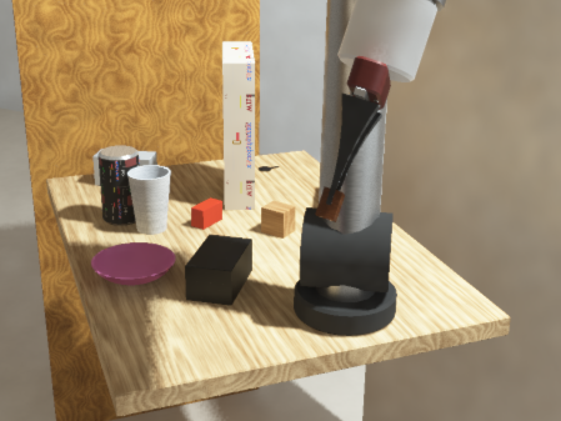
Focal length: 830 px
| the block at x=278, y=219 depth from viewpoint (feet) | 4.4 |
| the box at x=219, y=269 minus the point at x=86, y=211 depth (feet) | -1.0 |
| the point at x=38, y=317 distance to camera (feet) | 8.9 |
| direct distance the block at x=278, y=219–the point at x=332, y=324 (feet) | 1.0 |
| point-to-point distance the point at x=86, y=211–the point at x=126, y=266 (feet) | 0.8 |
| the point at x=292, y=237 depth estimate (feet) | 4.5 |
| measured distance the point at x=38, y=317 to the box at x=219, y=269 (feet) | 5.8 |
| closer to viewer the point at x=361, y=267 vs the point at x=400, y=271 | point at x=361, y=267 |
